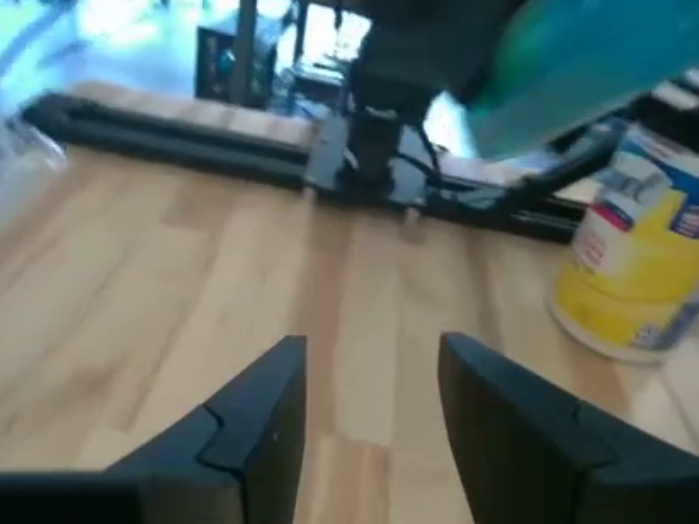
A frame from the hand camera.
Relative to the camera, is the spot at pixel (41, 208) farther off than the spot at pixel (114, 133)?
A: Yes
B: No
Answer:
B: No
Relative to the camera, is the spot at pixel (153, 16) farther off than the spot at pixel (153, 199)?
A: No
B: Yes
Answer:
B: Yes
Relative to the camera, is the spot at pixel (456, 216) farther off than the spot at pixel (597, 74)?
A: Yes
B: No
Answer:
A: Yes
